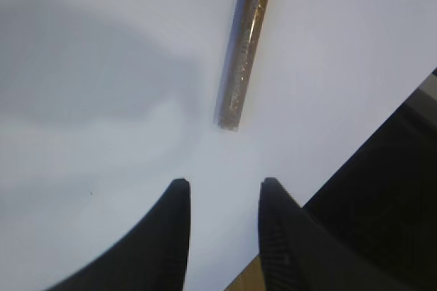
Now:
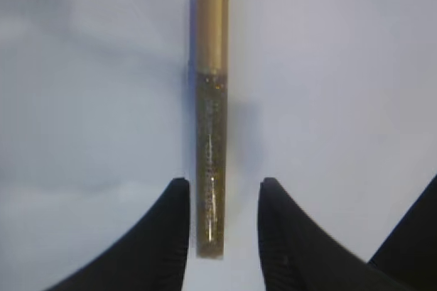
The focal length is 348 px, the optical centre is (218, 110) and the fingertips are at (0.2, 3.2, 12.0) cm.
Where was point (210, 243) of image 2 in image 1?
[231, 112]
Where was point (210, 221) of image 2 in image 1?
[235, 95]
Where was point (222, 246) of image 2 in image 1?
[239, 121]
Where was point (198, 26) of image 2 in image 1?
out of view
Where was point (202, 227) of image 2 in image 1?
[228, 99]
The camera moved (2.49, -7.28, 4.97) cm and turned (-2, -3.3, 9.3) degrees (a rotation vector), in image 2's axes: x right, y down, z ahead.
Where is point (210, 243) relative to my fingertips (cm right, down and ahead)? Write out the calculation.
In image 1: (231, 112)
Lens distortion: small
Without the rotation = (231, 112) rotated by (2, 3.3, -9.3) degrees = (250, 96)
Parallax in y = 96 - 243 = -147 px
Pixels from centre = 96 - 110 = -14 px
Depth = (focal length · move down - pixels from centre · move ahead) / parallax = (348 · (-7.28) - (-14) · 4.97) / (-147) = (-2533.44 - (-69.58)) / (-147) = -2463.86 / (-147) = 16.8 cm
Right of the camera = (x - centre x) · depth / focal length = (210 - 218) · 16.8 / 348 = -0.4 cm
Down from the camera = (y - centre y) · depth / focal length = (243 - 110) · 16.8 / 348 = 6.4 cm
Offset = (right, down, depth) - fingertips = (-0.4, 6.4, 16.8) - (0.2, 3.2, 12.0) = (-0.6, 3.2, 4.8) cm
Between the fingers? no
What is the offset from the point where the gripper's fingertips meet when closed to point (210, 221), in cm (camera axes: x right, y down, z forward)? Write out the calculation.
In image 1: (235, 95)
Lens distortion: small
Without the rotation = (235, 95) rotated by (2, 3.3, -9.3) degrees = (251, 79)
Parallax in y = 79 - 221 = -142 px
Pixels from centre = 79 - 110 = -31 px
Depth = (focal length · move down - pixels from centre · move ahead) / parallax = (348 · (-7.28) - (-31) · 4.97) / (-142) = (-2533.44 - (-154.07)) / (-142) = -2379.37 / (-142) = 16.8 cm
Right of the camera = (x - centre x) · depth / focal length = (210 - 218) · 16.8 / 348 = -0.4 cm
Down from the camera = (y - centre y) · depth / focal length = (221 - 110) · 16.8 / 348 = 5.4 cm
Offset = (right, down, depth) - fingertips = (-0.4, 5.4, 16.8) - (0.2, 3.2, 12.0) = (-0.6, 2.2, 4.8) cm
Between the fingers? no
